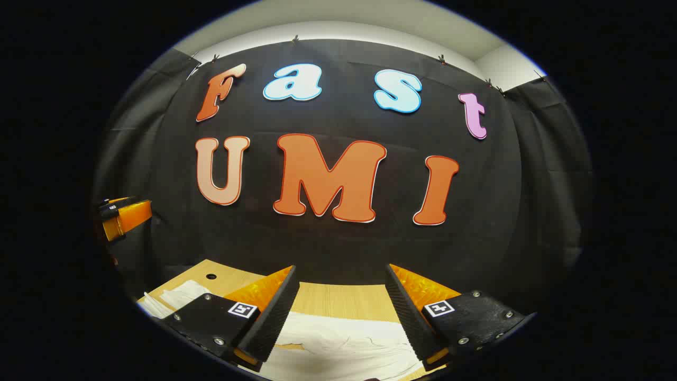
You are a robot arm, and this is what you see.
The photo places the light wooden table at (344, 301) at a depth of 22 inches.
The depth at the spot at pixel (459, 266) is 25 inches.
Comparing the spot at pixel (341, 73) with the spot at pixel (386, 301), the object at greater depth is the spot at pixel (386, 301).
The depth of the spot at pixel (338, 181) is 21 inches.
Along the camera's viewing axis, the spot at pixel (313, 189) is 21 inches out.
